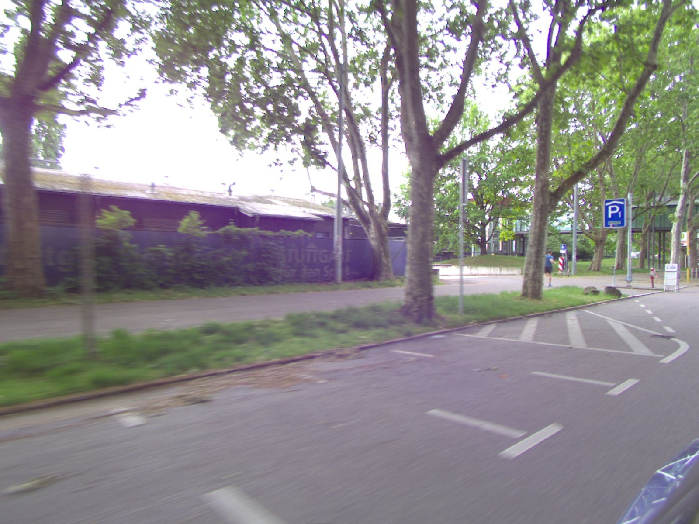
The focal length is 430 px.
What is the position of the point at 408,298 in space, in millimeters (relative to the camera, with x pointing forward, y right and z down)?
(11101, 1486, 887)

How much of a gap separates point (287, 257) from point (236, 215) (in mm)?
4988

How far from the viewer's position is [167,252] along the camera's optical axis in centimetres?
1455

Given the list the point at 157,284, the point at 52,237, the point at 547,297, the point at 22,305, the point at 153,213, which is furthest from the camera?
the point at 153,213

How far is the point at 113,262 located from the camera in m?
13.2

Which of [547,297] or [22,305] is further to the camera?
[547,297]

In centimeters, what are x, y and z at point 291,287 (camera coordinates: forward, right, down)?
(1582, -215, 91)

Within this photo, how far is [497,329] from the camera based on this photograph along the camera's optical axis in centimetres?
1071

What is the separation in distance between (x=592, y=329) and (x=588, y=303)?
5703mm

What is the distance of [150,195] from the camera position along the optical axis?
19016mm

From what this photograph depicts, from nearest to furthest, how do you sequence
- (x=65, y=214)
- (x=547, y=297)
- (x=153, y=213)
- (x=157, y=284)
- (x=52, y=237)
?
(x=52, y=237) < (x=157, y=284) < (x=547, y=297) < (x=65, y=214) < (x=153, y=213)

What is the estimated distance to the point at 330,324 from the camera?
958 centimetres

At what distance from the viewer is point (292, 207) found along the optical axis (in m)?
25.1

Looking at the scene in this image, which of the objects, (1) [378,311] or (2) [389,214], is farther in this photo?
(2) [389,214]

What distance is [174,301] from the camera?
1199 centimetres

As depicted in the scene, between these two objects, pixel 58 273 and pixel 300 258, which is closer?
pixel 58 273

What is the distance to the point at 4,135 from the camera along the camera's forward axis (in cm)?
1027

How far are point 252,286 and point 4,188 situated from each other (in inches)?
310

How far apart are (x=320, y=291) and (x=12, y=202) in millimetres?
9433

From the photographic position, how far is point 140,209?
61.1ft

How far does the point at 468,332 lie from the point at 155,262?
1026cm

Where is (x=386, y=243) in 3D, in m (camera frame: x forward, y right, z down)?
(20.52, 1.71, -0.83)

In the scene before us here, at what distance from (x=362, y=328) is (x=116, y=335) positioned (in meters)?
4.99
